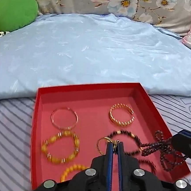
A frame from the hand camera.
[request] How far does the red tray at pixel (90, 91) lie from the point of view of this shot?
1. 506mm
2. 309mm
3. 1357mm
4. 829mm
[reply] 2
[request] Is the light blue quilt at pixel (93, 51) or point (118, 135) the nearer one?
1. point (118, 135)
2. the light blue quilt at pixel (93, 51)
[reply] 1
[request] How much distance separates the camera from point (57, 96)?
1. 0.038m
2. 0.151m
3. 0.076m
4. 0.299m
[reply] 4
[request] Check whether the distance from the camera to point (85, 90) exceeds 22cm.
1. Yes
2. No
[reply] 1
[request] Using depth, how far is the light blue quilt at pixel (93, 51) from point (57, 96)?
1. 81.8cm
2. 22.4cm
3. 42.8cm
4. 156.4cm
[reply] 2
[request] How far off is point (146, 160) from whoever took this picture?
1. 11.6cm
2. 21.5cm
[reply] 2
